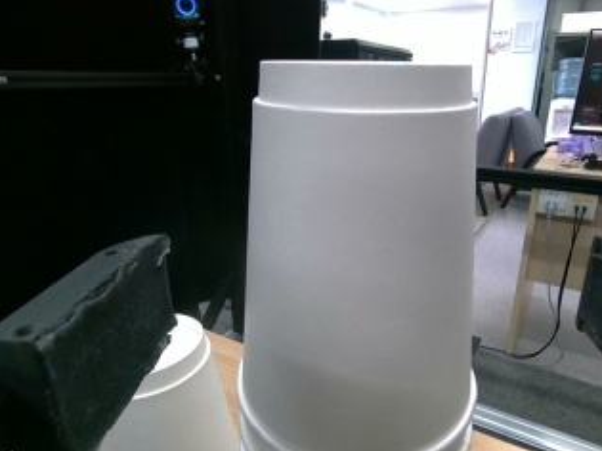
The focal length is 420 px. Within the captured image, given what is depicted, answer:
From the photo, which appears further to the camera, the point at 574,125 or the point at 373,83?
the point at 574,125

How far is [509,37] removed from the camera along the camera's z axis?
13.053ft

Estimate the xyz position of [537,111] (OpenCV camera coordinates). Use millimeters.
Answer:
(2446, -1177, 4066)

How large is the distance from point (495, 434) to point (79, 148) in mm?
1407

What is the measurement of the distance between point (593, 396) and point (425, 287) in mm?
1677

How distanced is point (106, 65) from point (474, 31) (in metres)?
4.09

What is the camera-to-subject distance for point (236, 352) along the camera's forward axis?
618mm

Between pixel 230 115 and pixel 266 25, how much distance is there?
30.0 cm

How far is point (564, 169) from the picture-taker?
4.183 ft

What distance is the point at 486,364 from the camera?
60.47 inches

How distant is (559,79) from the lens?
12.398 feet

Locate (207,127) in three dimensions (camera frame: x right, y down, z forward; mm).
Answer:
(-313, -334, 1439)

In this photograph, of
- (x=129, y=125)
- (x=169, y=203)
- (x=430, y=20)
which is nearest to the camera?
(x=129, y=125)

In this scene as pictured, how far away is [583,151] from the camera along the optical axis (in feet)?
4.82

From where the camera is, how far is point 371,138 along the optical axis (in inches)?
3.69

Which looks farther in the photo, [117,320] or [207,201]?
[207,201]

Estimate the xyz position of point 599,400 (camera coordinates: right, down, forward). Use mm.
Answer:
(1016, 598, 1320)

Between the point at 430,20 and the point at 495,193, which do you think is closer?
the point at 495,193

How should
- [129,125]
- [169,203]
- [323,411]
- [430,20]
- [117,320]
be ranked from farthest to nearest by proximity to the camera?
[430,20] → [169,203] → [129,125] → [323,411] → [117,320]

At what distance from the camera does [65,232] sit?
1108 mm

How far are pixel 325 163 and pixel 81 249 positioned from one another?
3.947 feet

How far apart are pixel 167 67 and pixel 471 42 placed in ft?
12.73

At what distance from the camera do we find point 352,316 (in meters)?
0.10
